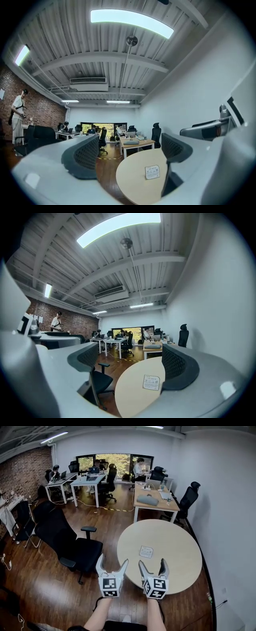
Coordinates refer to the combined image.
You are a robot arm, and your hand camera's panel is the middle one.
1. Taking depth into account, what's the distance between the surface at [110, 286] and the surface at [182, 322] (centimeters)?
313.4
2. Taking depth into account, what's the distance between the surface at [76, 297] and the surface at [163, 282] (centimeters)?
434.7
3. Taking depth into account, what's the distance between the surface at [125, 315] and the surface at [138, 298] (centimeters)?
178.8
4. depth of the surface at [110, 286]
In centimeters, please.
233.9
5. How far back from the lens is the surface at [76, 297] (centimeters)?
260.4
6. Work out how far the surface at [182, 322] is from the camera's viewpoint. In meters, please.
1.781
